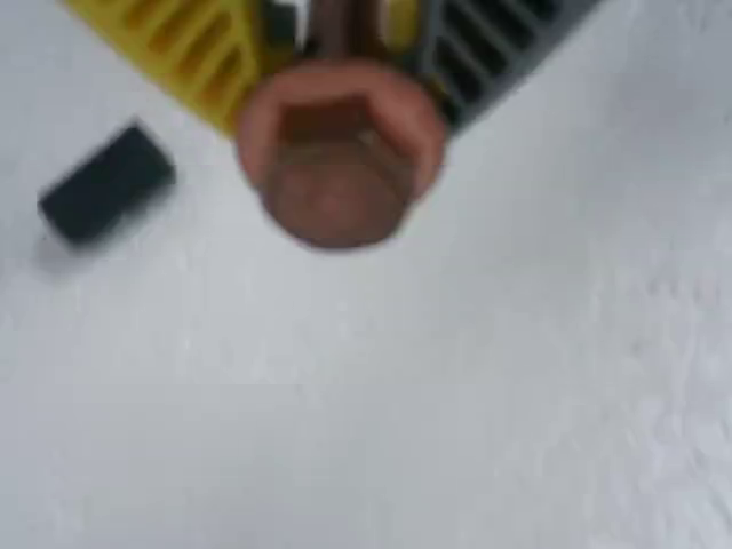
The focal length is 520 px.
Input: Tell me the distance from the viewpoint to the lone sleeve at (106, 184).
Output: Approximately 26.0 cm.
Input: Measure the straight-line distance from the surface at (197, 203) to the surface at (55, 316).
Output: Approximately 9.3 cm.
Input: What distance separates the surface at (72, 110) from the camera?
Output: Approximately 27.7 cm.
